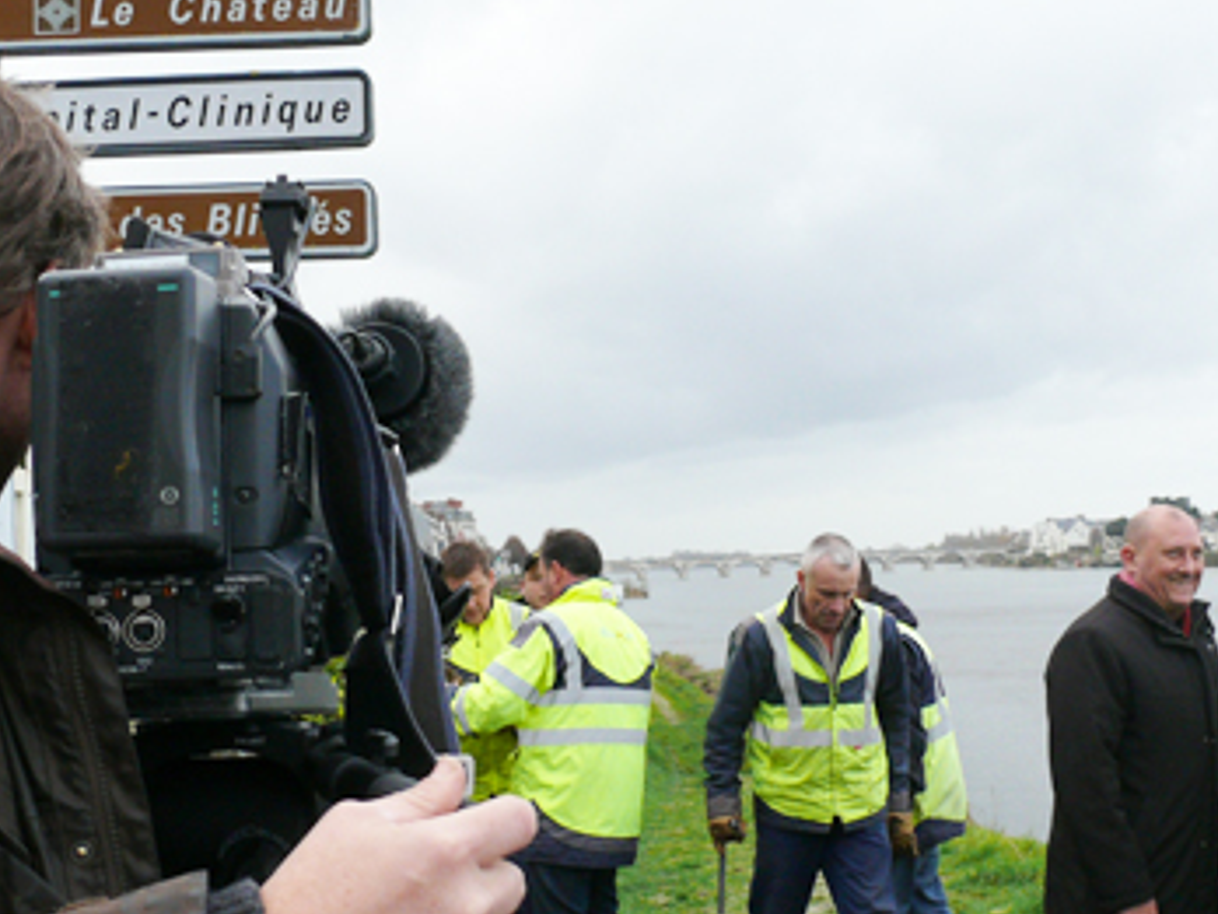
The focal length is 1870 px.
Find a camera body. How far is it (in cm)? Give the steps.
Pixel: (183, 485)
Endpoints: (124, 253), (243, 716)
Size in pixels = √((243 - 124)² + (716 - 253)²) = 478 px
Actual size ≈ 23.8 cm
Distance = focal length · actual size / size in pixels = 1870 · 23.8 / 478 = 93.1 cm
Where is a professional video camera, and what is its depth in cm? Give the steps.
Pixel: (246, 530)
Endpoints: (197, 243), (295, 838)
Size in pixels = √((295 - 197)² + (838 - 243)²) = 603 px
Actual size ≈ 30.9 cm
Distance = focal length · actual size / size in pixels = 1870 · 30.9 / 603 = 95.8 cm
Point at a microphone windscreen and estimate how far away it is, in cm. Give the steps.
Pixel: (432, 369)
Endpoints: (397, 299), (442, 457)
Size in pixels = √((442 - 397)² + (457 - 299)²) = 164 px
Actual size ≈ 10.9 cm
Distance = focal length · actual size / size in pixels = 1870 · 10.9 / 164 = 124.3 cm
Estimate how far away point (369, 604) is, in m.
1.026
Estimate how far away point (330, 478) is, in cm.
102.7
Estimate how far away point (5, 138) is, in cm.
94.3
